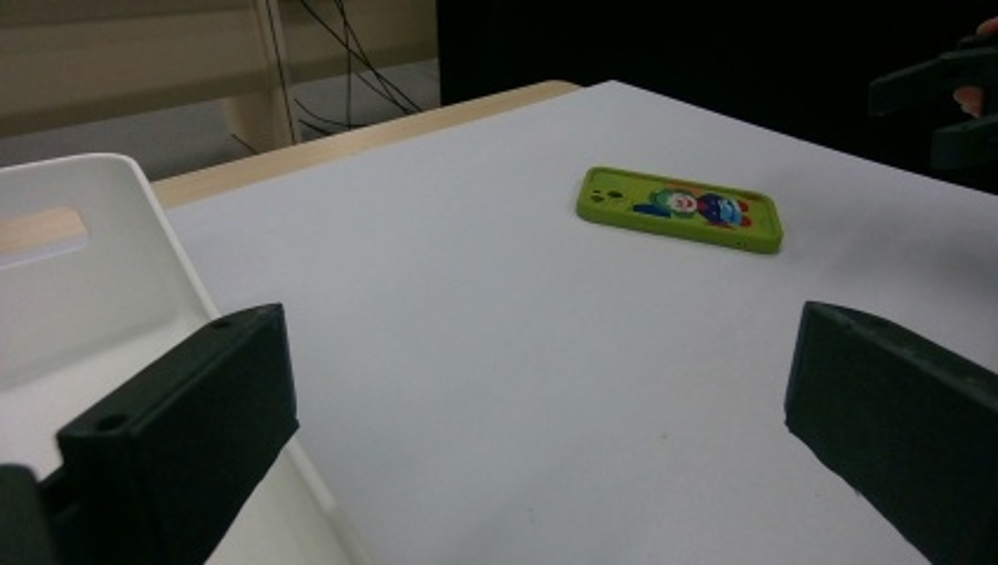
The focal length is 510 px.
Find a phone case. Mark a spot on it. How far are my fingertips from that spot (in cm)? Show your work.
Where the fingertips would meet: pixel (541, 317), depth ≈ 11.4 cm
Phone case: pixel (669, 205), depth ≈ 39.8 cm
Forward = object depth − fingertip depth = 39.8 − 11.4 = 28.4 cm
Right of the fingertips ≈ 12.5 cm
Down from the fingertips ≈ -6.8 cm
Straight-line distance = √(forward² + right² + down²) = √(28.4² + 12.5² + (-6.8)²) = 31.8 cm
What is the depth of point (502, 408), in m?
0.25
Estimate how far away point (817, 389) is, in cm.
8.3
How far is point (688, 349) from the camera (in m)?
0.29
